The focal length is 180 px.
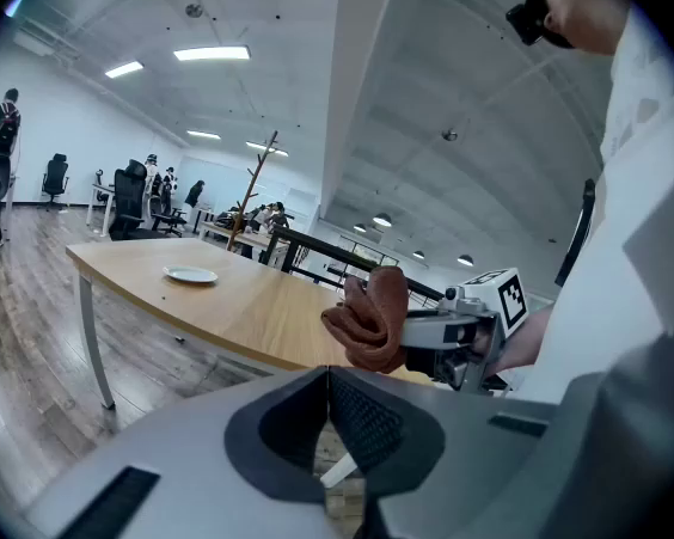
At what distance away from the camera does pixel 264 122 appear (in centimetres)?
387.1

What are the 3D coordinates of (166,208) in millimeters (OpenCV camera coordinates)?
(-3678, -1382, 2890)

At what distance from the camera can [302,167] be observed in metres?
5.152

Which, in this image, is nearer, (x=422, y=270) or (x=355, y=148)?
(x=355, y=148)

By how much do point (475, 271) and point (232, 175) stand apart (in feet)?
30.307

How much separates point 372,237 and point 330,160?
417.7 centimetres

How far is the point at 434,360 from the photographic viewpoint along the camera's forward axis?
0.214 meters

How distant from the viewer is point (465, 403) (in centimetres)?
5.4

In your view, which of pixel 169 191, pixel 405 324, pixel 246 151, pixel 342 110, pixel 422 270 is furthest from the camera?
pixel 422 270

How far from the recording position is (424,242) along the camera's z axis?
6.147 meters

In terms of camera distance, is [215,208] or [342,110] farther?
[215,208]

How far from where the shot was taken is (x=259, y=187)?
16.731 feet

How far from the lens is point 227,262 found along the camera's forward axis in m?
0.759

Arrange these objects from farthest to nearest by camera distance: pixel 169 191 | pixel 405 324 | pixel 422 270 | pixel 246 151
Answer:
pixel 422 270 → pixel 246 151 → pixel 169 191 → pixel 405 324

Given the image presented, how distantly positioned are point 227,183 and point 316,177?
285.5cm

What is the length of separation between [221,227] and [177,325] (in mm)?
2029

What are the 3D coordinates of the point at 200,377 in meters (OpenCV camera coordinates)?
(-0.845, 0.670, 0.837)

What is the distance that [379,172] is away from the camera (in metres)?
4.457

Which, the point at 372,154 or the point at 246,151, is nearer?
the point at 372,154

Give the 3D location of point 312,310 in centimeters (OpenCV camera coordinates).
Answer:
(-9.2, 15.4, 66.4)

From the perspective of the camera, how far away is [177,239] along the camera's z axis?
0.752 m

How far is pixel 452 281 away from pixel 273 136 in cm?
666.4

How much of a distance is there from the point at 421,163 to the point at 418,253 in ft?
10.926
